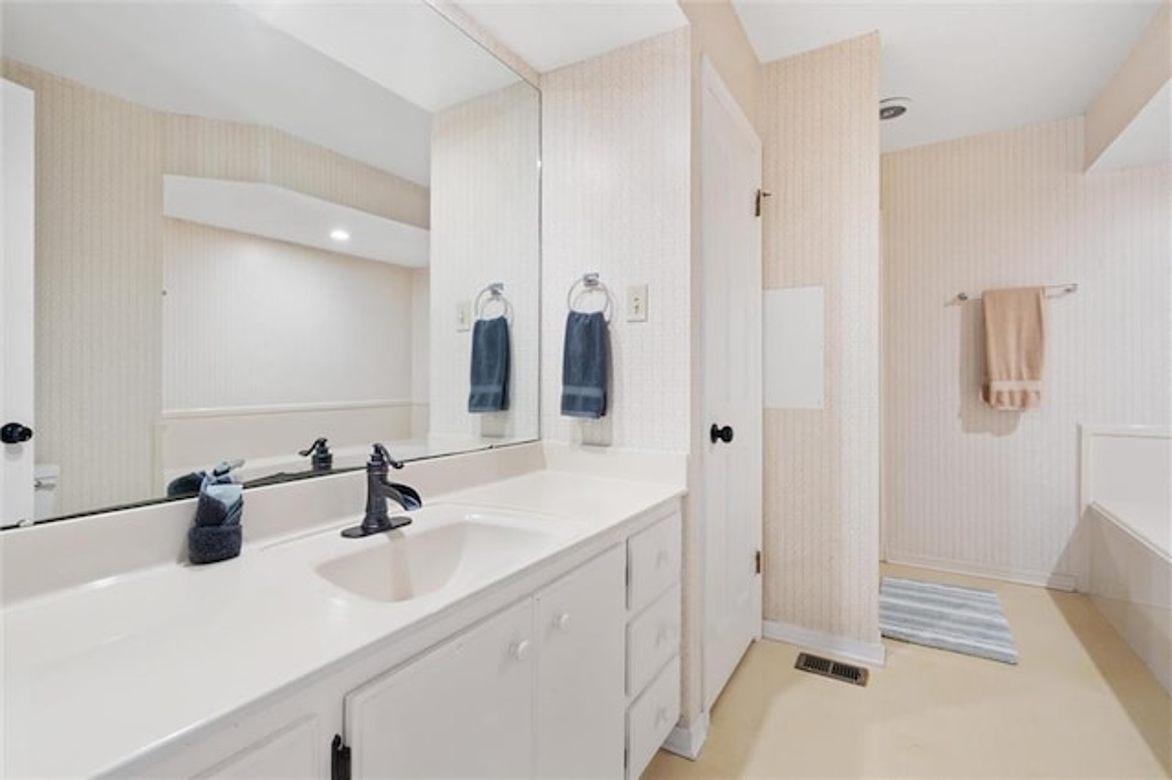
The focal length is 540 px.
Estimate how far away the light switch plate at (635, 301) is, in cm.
173.0
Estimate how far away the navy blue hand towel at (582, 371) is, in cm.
175.5
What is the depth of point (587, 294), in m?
1.813
